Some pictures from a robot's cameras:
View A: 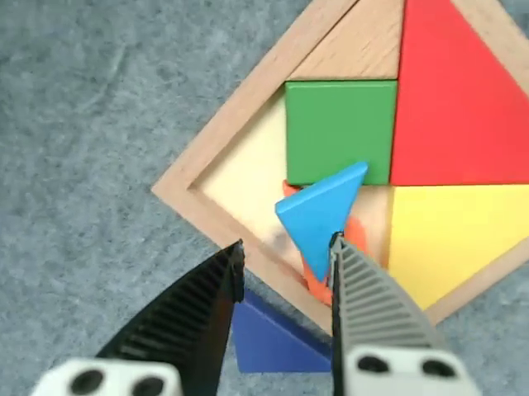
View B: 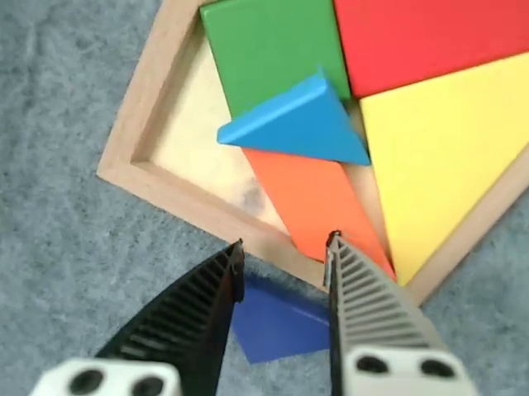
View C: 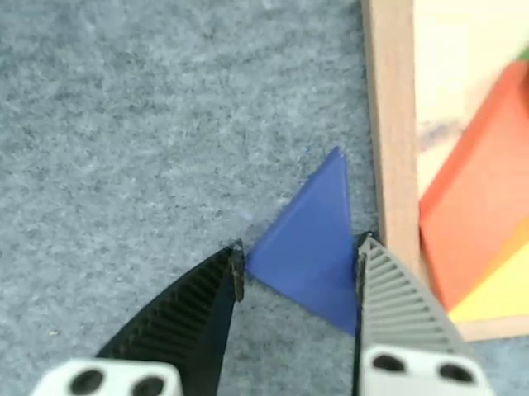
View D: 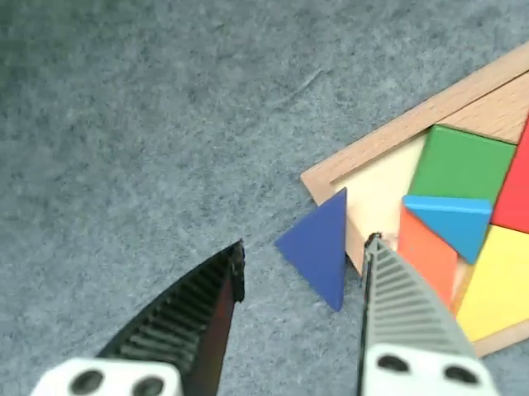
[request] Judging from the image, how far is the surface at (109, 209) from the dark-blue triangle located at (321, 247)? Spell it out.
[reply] Twelve centimetres
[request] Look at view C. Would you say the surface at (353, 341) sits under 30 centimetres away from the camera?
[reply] Yes
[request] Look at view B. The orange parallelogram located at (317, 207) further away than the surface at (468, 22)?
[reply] Yes
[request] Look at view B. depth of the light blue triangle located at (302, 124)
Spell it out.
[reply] Ten centimetres
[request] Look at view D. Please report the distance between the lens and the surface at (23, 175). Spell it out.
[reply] Twenty-one centimetres
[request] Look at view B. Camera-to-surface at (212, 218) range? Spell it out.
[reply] Twelve centimetres
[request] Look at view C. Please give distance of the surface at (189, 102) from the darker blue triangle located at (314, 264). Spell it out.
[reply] Six centimetres
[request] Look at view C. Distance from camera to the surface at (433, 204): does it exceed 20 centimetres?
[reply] No
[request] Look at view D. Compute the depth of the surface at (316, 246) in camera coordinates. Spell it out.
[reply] Seventeen centimetres
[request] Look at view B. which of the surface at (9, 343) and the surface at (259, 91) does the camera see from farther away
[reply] The surface at (9, 343)
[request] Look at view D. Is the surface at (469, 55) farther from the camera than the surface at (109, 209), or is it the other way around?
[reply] The surface at (109, 209)
